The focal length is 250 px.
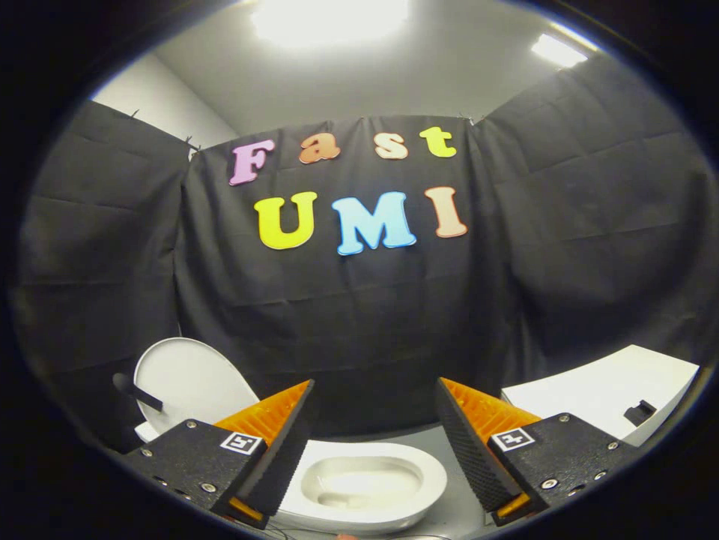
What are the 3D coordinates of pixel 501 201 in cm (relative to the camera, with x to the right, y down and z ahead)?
(71.5, -41.3, 106.1)

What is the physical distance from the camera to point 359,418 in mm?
1023

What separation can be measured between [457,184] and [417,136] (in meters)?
0.463

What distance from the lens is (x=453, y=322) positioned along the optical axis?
42.63 inches

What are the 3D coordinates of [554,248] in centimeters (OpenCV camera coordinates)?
(77.4, -11.0, 75.4)

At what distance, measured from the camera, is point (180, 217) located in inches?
45.31

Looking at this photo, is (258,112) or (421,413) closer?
(421,413)

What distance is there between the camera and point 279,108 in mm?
2266

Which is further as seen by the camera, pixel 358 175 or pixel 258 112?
pixel 258 112

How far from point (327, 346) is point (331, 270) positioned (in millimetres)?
395

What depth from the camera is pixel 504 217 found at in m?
1.052

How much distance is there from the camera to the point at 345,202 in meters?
1.195

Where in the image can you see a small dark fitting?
(640, 412)

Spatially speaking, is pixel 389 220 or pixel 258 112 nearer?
pixel 389 220

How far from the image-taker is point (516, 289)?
1005mm

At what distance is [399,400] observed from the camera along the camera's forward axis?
3.390 feet

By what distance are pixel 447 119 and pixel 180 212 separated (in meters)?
1.843

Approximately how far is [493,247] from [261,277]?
115.7 centimetres
